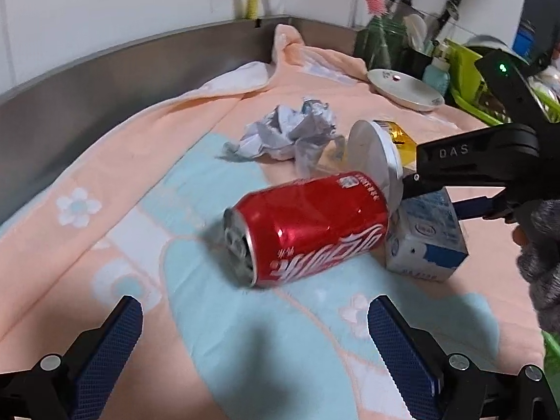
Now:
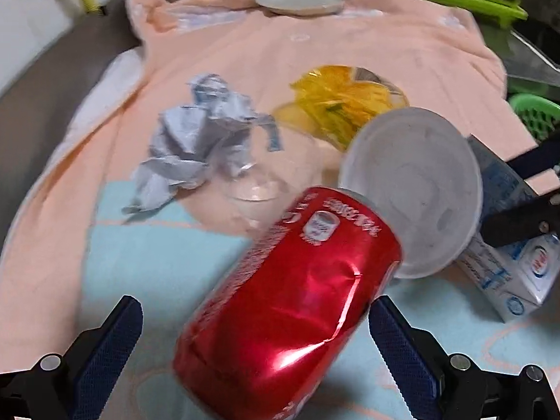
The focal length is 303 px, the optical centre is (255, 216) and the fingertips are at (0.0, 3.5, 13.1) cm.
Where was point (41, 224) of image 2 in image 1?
[155, 126]
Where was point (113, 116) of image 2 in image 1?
[236, 96]
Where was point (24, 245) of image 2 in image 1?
[138, 129]
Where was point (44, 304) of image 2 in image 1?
[132, 168]
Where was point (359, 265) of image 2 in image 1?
[361, 207]
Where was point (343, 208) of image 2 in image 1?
[364, 180]
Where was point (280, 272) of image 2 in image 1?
[314, 189]
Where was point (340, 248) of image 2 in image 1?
[353, 195]
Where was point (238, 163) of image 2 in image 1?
[310, 157]
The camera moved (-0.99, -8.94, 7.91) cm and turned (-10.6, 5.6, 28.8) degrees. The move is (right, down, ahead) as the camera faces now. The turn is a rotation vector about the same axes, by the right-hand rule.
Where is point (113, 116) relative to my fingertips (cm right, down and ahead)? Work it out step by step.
Same point in image 1: (236, 96)
Lens distortion: too large to triangulate
Estimated depth ≈ 29.2 cm
Right of the camera ≈ -15.6 cm
Down from the camera ≈ -11.0 cm
From the fingertips = (right, down, depth) − fingertips = (-15.6, -11.0, 29.2) − (0.0, 3.5, 13.1) = (-15.6, -14.5, 16.1) cm
Between the fingers? no
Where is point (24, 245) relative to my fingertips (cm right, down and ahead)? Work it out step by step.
Same point in image 1: (138, 129)
Lens distortion: too large to triangulate
Estimated depth ≈ 18.9 cm
Right of the camera ≈ -18.5 cm
Down from the camera ≈ 2.3 cm
From the fingertips = (right, down, depth) − fingertips = (-18.5, 2.3, 18.9) − (0.0, 3.5, 13.1) = (-18.5, -1.2, 5.8) cm
Between the fingers? no
